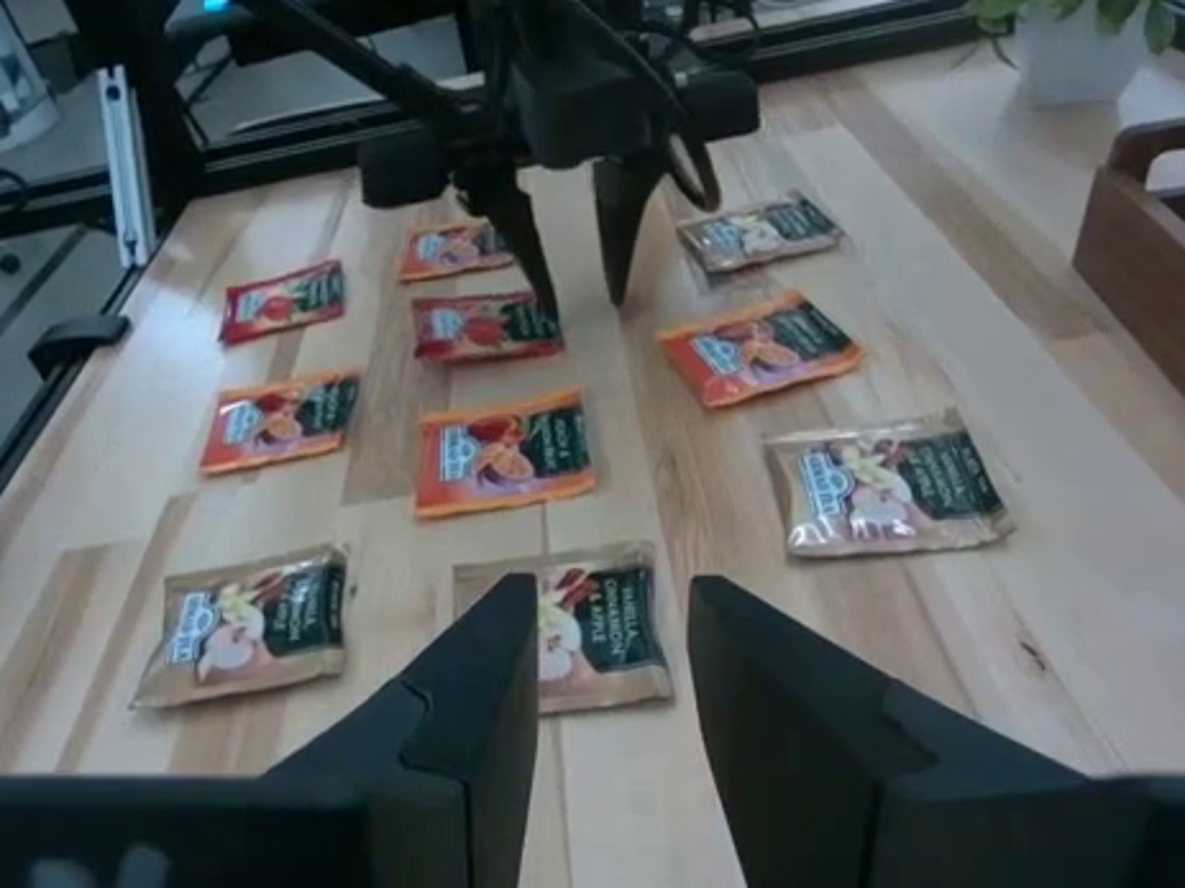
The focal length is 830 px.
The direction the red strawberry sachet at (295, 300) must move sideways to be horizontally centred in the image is right.
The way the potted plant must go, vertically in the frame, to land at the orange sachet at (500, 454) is down.
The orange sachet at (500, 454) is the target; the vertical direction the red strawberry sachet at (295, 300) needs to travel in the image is down.
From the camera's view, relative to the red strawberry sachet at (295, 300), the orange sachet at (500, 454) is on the right.
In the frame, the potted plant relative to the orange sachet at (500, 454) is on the right.
